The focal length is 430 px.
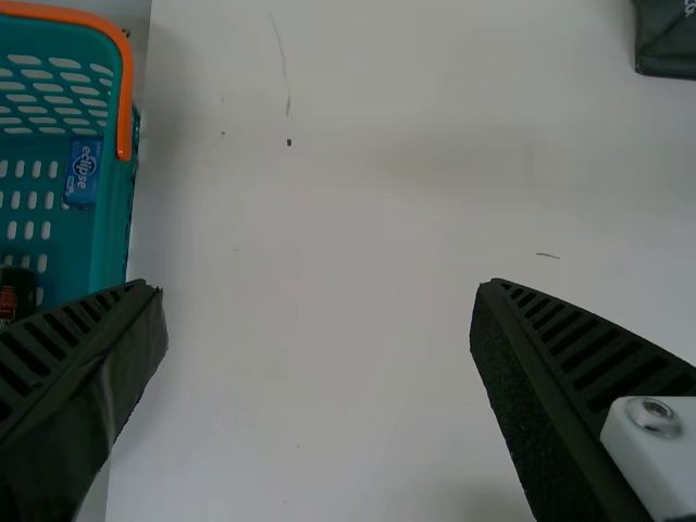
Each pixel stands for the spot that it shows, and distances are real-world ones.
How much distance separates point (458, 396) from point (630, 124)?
1.037 feet

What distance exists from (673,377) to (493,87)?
395 mm

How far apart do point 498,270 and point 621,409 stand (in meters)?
0.331

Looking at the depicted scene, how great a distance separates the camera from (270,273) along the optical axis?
359mm

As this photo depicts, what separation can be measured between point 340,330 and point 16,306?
1.135 ft

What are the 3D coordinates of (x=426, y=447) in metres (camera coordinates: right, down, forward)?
(0.065, 0.160, 0.349)

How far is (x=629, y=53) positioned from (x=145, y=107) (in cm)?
47.4

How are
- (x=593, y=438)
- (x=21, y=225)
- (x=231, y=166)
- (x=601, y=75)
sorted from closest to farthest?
1. (x=593, y=438)
2. (x=231, y=166)
3. (x=601, y=75)
4. (x=21, y=225)

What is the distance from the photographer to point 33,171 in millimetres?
485

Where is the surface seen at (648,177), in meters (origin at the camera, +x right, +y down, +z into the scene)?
(0.293, -0.075, 0.409)

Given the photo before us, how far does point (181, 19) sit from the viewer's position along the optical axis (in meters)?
0.391

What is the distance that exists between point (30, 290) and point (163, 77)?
0.892ft

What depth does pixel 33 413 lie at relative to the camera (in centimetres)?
6.8

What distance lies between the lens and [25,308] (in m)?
0.441

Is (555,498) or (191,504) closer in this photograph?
(555,498)

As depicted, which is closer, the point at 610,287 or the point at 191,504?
the point at 191,504

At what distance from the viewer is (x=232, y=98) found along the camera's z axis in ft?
1.255

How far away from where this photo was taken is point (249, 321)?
350mm

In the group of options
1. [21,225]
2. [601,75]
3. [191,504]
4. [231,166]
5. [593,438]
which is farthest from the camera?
[21,225]

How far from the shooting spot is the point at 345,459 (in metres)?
0.340

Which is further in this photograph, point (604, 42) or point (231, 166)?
point (604, 42)

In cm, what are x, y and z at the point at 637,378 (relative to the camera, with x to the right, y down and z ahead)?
(5.2, 2.2, 7.5)

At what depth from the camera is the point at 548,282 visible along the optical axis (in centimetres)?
38.5
